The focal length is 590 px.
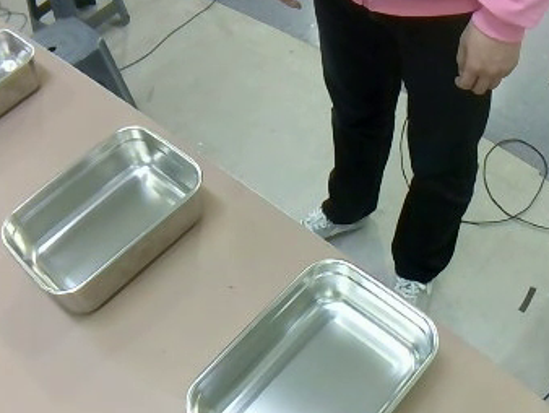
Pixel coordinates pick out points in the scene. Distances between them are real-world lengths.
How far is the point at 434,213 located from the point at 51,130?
33.58 inches

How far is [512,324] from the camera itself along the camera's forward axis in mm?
1437

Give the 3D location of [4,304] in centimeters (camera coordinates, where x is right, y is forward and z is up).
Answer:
(-27.3, 54.0, -9.1)

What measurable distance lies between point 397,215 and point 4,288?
1.287 meters

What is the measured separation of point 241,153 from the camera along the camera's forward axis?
6.233 ft

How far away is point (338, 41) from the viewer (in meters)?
1.098

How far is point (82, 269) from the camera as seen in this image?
55.8 cm

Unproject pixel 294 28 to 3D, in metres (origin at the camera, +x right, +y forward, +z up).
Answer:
(0.075, 2.302, 0.722)

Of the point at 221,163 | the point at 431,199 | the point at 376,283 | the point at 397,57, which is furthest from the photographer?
the point at 221,163

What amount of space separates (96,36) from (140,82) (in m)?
0.566

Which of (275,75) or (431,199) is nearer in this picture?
(431,199)

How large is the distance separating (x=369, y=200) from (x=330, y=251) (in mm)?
1010

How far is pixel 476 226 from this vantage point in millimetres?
1633

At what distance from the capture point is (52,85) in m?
0.745

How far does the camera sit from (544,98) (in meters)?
1.961

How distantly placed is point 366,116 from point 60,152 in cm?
77.1

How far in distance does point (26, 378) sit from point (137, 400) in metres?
0.113

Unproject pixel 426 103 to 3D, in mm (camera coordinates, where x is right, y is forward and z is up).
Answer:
(267, 1012, 188)

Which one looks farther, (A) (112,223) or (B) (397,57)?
(B) (397,57)

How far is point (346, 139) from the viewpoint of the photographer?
1.361 metres

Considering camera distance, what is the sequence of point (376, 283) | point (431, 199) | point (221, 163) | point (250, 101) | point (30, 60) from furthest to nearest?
point (250, 101) → point (221, 163) → point (431, 199) → point (30, 60) → point (376, 283)

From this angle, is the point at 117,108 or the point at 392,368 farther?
the point at 117,108

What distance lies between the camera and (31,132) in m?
0.692
